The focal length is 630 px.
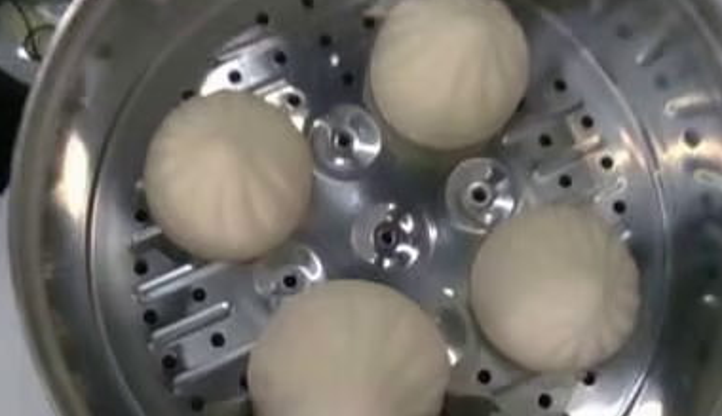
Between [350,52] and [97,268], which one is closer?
[97,268]

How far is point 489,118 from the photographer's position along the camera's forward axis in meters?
0.295

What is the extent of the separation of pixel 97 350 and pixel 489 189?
20.1cm

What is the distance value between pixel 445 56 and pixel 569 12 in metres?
0.086

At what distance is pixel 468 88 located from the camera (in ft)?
0.938

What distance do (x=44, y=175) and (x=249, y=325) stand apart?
0.364 feet

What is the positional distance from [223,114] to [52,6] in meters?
1.001

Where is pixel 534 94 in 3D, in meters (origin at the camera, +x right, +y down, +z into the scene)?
(0.089, -0.057, 0.332)

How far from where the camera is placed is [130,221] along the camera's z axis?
294 millimetres

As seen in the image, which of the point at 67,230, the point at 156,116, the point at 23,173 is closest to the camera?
the point at 23,173

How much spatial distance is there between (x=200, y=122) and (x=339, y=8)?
0.108 m

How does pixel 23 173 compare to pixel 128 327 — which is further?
pixel 128 327

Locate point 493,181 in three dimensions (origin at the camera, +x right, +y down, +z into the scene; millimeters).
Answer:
(65, -13, 318)

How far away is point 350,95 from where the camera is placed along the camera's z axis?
320 mm

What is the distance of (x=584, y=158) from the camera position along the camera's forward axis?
12.86 inches

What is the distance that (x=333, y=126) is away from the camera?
0.315 meters

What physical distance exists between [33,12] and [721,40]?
1123mm

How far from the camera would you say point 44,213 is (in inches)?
9.19

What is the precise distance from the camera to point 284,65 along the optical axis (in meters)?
0.320

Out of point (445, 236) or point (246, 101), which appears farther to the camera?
point (445, 236)

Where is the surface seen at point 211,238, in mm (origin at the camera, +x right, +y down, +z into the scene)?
(-64, 13, 265)

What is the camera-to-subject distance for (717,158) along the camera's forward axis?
27.9cm

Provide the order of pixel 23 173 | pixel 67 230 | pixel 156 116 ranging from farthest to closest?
pixel 156 116
pixel 67 230
pixel 23 173
